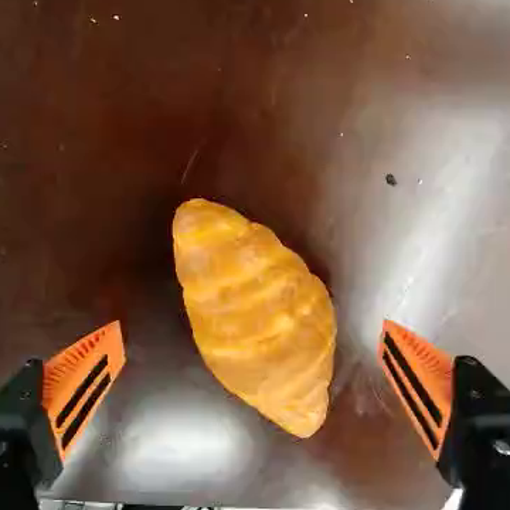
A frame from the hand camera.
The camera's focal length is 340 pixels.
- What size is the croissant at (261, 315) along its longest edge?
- 0.110 m
